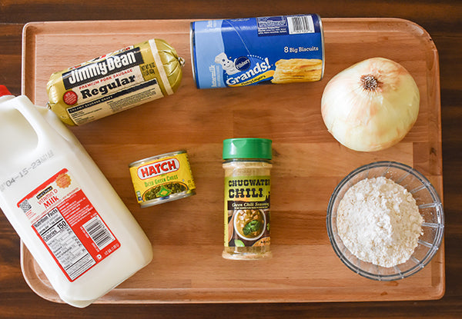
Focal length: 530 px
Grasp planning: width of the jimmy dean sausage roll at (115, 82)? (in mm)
In reality, the jimmy dean sausage roll at (115, 82) is 63 mm wide.
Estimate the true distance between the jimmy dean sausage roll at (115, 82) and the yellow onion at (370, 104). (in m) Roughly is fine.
The direct distance between the jimmy dean sausage roll at (115, 82) and the yellow onion at (370, 104) works out to 0.27 m.
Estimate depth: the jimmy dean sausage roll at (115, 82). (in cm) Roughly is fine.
Seen from the camera, the jimmy dean sausage roll at (115, 82) lies at a depth of 58 cm.
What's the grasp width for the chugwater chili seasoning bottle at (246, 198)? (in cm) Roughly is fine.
The span of the chugwater chili seasoning bottle at (246, 198) from edge to edge is 5 cm.
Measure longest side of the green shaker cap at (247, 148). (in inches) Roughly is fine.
Tip to tip, the green shaker cap at (247, 148) measures about 2 in.
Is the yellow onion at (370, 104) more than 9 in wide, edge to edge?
no
